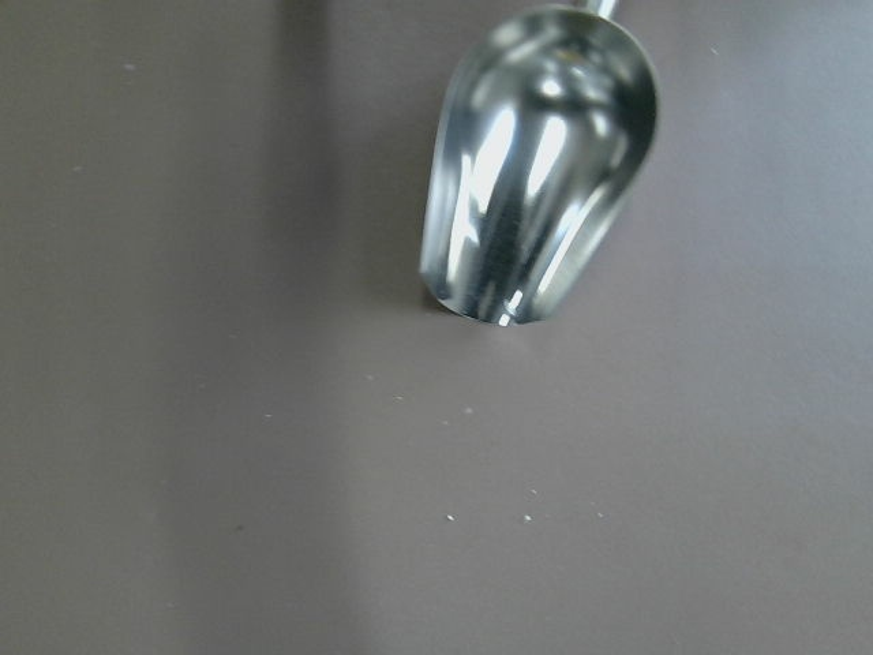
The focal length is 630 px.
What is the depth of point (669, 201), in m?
0.331
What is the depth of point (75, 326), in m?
0.315
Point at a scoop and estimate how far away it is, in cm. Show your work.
Pixel: (550, 108)
Endpoints: (436, 136), (632, 178)
Size in pixels = sqrt((632 - 436)^2 + (178 - 136)^2) = 200 px
Real size ≈ 9.5 cm
Distance from the camera = focal length * real size / size in pixels = 630 * 9.5 / 200 = 29.9 cm
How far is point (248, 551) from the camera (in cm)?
31.9
